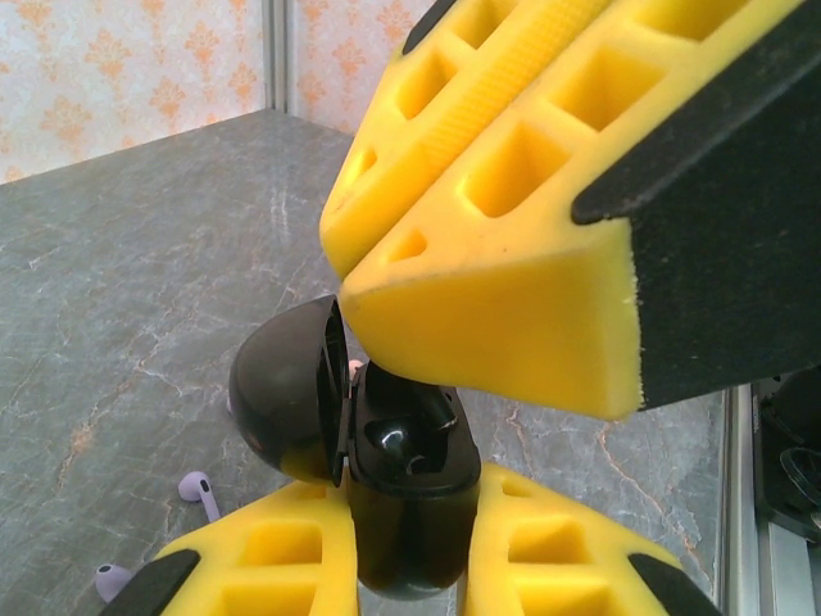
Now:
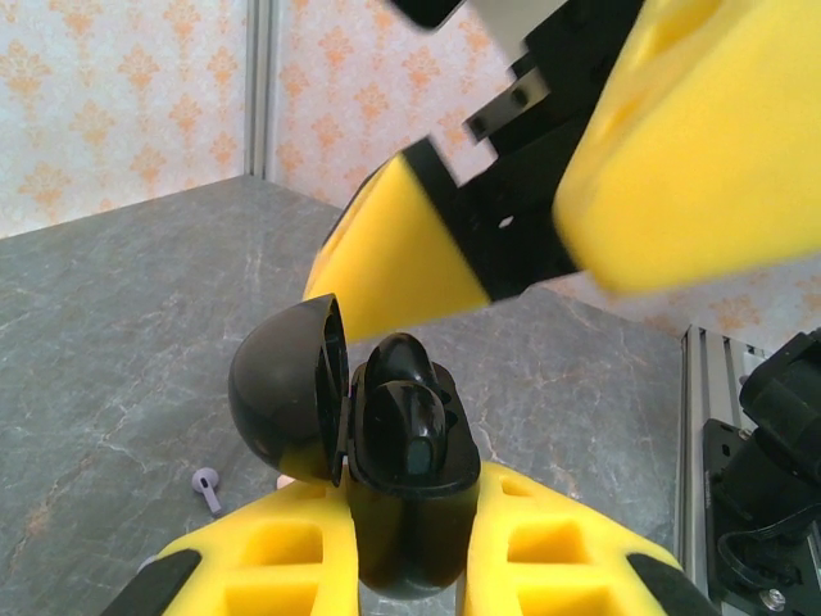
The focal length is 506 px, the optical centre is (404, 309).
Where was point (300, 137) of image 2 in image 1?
[322, 66]
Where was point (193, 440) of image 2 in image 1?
[226, 366]
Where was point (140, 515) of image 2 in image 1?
[178, 435]
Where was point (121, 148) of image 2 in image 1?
[139, 81]
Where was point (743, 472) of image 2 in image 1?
[796, 395]
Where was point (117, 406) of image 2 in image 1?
[150, 334]
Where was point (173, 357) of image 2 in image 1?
[203, 287]
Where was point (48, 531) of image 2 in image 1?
[92, 449]
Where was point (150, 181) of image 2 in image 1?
[171, 116]
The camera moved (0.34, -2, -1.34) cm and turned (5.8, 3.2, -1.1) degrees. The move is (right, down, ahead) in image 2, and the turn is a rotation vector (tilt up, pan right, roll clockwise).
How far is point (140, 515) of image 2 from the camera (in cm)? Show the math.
In image 1: (178, 435)
Lens distortion: small
With the camera's turn undone = (178, 435) rotated by (-5.8, -3.2, 1.1) degrees = (132, 490)
Shift in y = 490 − 515 = -25 px
Pixels from centre = 490 − 309 = 181 px
Depth = (focal length × move down − pixels from centre × move ahead) ÷ shift = (506 × (-2) − 181 × (-1.34)) ÷ (-25) = (-1012 − (-242.54)) ÷ (-25) = -769.46 ÷ (-25) = 30.8 cm
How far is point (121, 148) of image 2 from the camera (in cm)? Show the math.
In image 1: (139, 81)
Lens distortion: small
With the camera's turn undone = (139, 81) rotated by (-5.8, -3.2, 1.1) degrees = (117, 129)
Shift in y = 129 − 148 = -19 px
Pixels from centre = 129 − 309 = -180 px
Depth = (focal length × move down − pixels from centre × move ahead) ÷ shift = (506 × (-2) − (-180) × (-1.34)) ÷ (-19) = (-1012 − 241.2) ÷ (-19) = -1253.2 ÷ (-19) = 66.0 cm
